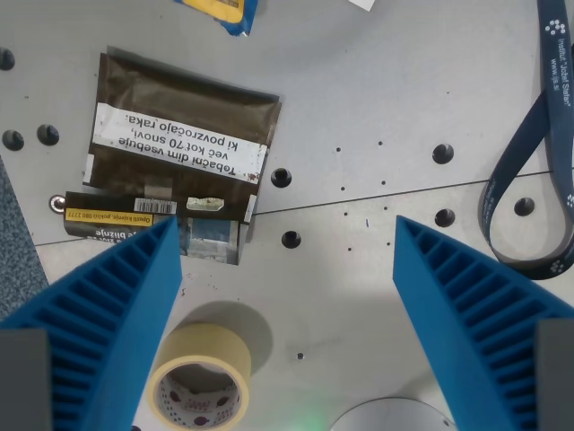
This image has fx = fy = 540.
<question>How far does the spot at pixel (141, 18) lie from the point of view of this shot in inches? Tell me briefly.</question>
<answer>The depth of the spot at pixel (141, 18) is 16.5 inches.</answer>
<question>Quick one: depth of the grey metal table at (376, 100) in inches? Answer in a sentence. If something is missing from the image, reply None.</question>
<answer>In camera coordinates, the grey metal table at (376, 100) has a depth of 17.6 inches.</answer>
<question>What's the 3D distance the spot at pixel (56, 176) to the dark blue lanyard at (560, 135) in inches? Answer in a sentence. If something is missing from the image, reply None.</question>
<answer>The estimated distance from the dark blue lanyard at (560, 135) to the spot at pixel (56, 176) is 16.7 inches.</answer>
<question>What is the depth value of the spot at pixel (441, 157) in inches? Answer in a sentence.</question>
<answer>The camera is separated from the spot at pixel (441, 157) by 18.4 inches.</answer>
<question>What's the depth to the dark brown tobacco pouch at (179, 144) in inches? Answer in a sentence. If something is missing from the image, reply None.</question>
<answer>Relative to the camera, the dark brown tobacco pouch at (179, 144) sits at a depth of 18.0 inches.</answer>
